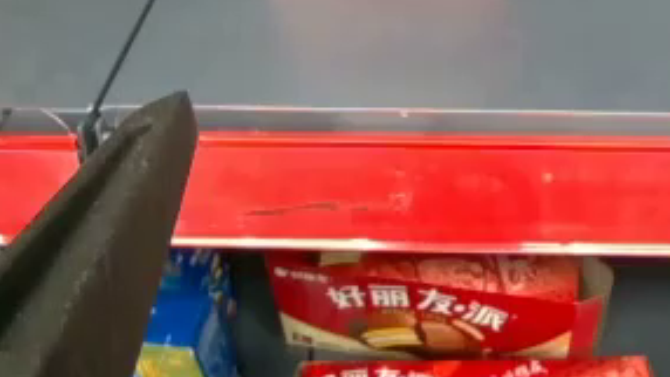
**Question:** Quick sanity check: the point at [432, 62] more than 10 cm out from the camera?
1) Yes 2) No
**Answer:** 1)

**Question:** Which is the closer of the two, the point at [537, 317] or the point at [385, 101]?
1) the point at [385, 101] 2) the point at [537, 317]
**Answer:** 1)

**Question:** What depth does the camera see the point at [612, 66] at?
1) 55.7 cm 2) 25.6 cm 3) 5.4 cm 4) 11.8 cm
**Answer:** 2)

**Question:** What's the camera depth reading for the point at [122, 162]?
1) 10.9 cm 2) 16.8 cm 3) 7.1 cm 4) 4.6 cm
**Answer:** 1)

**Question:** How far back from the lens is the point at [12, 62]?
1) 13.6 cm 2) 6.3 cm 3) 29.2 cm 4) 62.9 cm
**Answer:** 3)

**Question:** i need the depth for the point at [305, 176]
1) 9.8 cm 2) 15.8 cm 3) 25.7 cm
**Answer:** 3)

